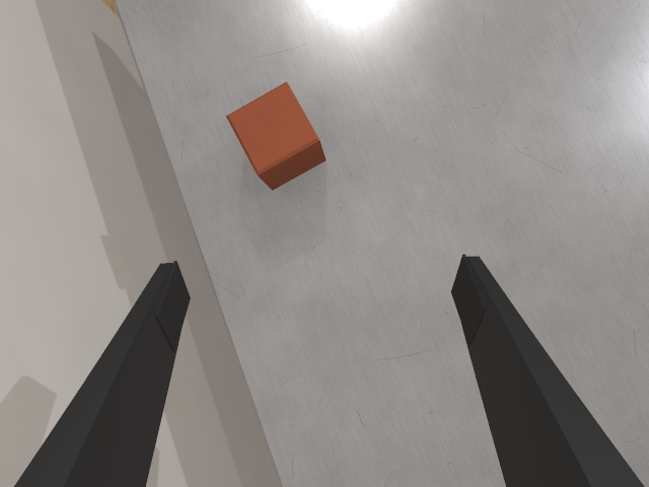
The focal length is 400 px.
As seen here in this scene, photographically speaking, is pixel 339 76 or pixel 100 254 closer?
pixel 339 76

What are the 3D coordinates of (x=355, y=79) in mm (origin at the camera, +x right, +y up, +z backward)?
(16, 85, -206)

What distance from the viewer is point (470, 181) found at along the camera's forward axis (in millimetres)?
195

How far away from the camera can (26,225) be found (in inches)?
7.44

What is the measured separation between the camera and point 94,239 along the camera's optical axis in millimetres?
235

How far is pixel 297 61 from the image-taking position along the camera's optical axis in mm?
210

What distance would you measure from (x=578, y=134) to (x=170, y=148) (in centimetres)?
20.6

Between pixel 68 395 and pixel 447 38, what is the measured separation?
0.248m

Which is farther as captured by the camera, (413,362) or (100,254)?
(100,254)

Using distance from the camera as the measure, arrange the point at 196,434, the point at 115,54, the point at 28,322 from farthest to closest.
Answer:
the point at 115,54 → the point at 196,434 → the point at 28,322

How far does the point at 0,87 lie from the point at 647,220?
329 mm

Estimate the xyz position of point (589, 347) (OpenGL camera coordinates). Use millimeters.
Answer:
(122, -48, -183)

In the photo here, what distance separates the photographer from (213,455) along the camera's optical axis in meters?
0.272

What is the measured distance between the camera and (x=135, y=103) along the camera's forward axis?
1.231 ft

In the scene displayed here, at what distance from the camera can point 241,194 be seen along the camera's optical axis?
206mm

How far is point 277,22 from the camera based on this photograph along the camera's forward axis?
0.214 metres

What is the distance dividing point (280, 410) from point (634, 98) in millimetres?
228
